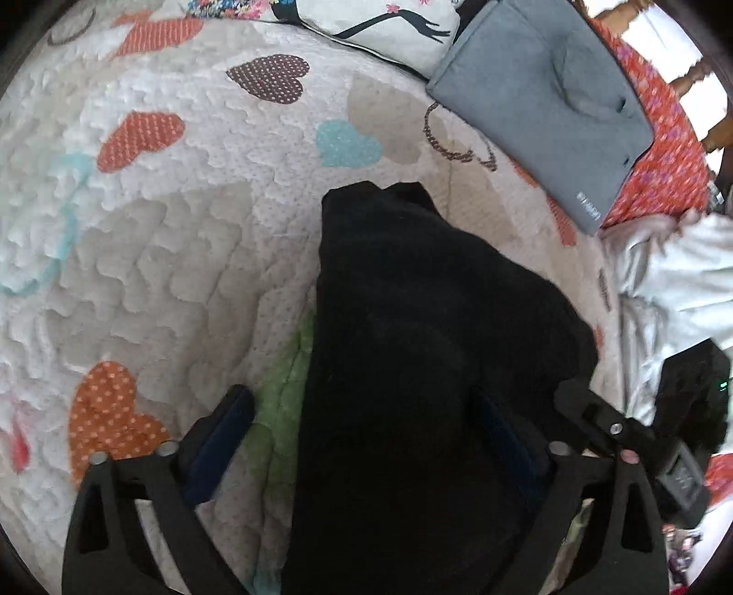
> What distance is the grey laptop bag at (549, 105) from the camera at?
24.2cm
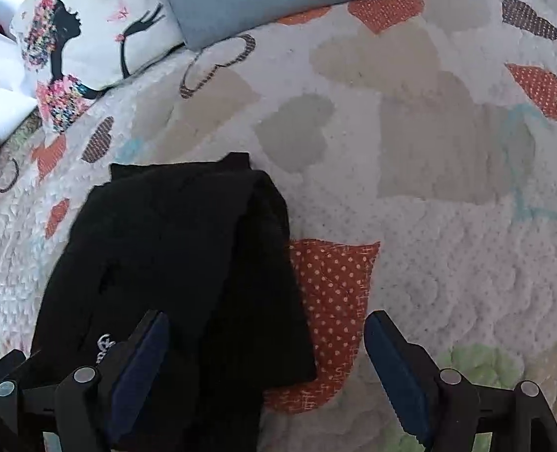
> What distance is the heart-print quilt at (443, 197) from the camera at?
15.3cm
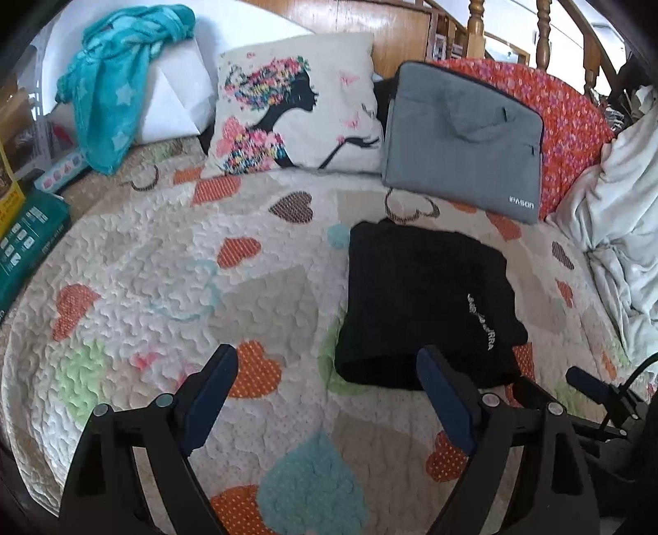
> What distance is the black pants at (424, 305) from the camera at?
20.6cm
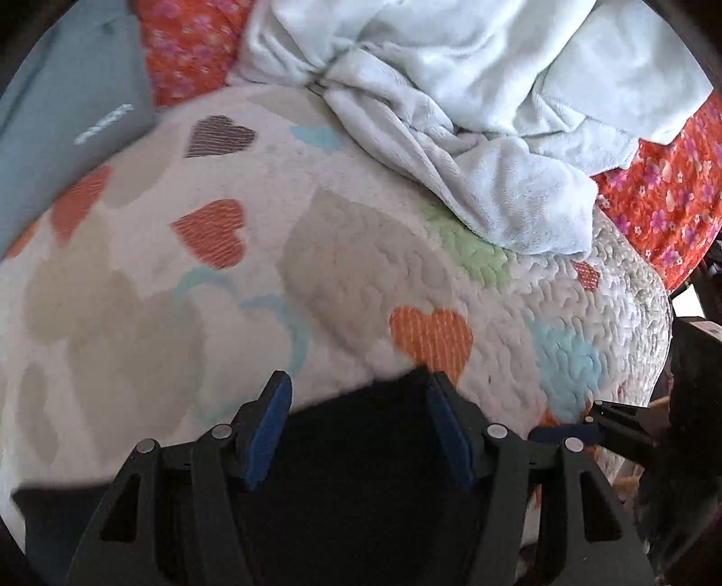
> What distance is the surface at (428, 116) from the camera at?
20.9cm
